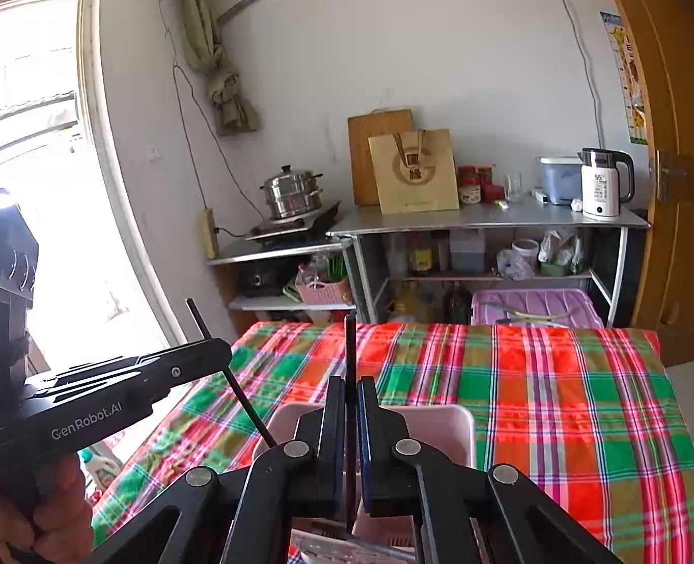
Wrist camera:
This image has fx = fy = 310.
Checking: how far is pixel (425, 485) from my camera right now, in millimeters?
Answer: 61 millimeters
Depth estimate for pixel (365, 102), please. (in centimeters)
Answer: 130.9 centimeters
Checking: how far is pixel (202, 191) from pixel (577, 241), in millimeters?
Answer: 1718 millimeters
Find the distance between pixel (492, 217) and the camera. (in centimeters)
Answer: 98.5 centimeters
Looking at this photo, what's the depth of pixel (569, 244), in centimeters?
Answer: 111.2 centimeters
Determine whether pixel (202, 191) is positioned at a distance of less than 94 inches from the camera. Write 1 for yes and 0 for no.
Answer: 1
